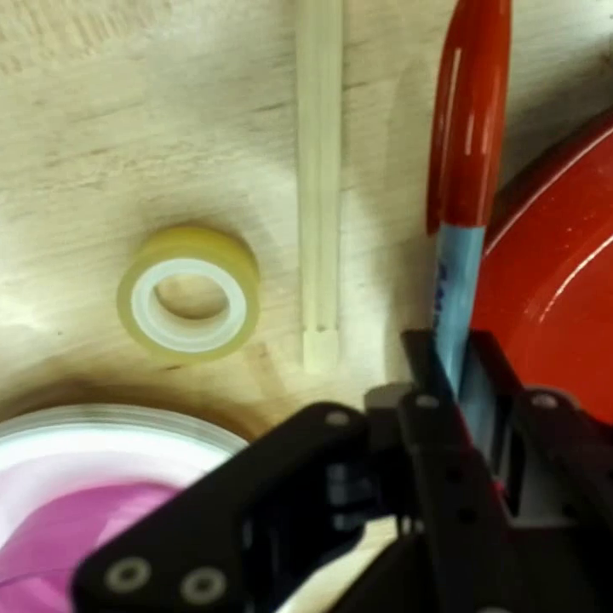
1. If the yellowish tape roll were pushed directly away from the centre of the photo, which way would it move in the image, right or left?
Left.
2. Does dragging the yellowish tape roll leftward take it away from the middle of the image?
Yes.
